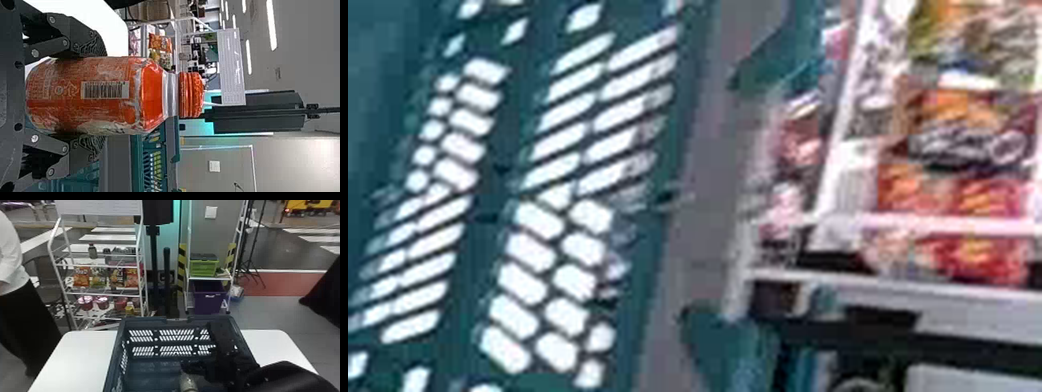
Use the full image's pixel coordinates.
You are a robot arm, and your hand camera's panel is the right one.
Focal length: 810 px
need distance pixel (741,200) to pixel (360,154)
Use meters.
About 0.231 m.

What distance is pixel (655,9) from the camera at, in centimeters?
About 33.6 cm.

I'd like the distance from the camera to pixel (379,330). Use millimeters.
About 364 mm.

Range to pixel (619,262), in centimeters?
About 30.0 cm.

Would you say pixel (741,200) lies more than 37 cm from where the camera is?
No.

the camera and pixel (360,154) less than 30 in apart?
Yes.

